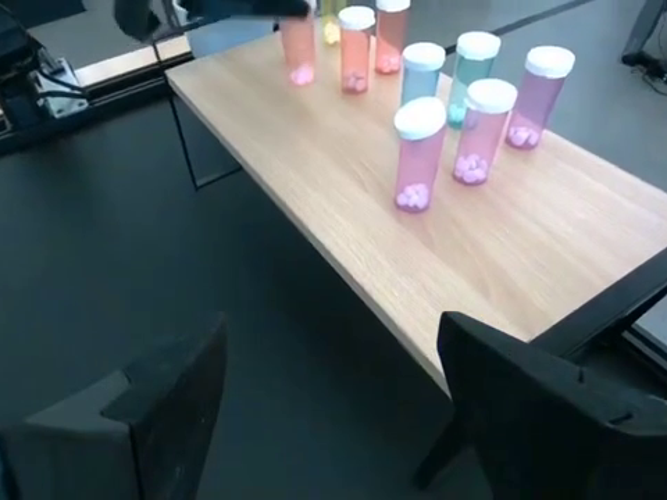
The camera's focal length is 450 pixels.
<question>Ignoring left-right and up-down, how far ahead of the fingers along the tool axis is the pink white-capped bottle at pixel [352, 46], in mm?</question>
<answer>The pink white-capped bottle at pixel [352, 46]: 288 millimeters.</answer>
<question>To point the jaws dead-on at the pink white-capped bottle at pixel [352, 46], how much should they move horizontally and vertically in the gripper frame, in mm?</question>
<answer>It's 39 millimeters right and 84 millimeters up.</answer>
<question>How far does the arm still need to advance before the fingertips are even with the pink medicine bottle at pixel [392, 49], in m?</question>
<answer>Close to 0.321 meters.</answer>
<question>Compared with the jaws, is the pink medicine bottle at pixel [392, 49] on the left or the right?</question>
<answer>Pretty sure it's right.</answer>
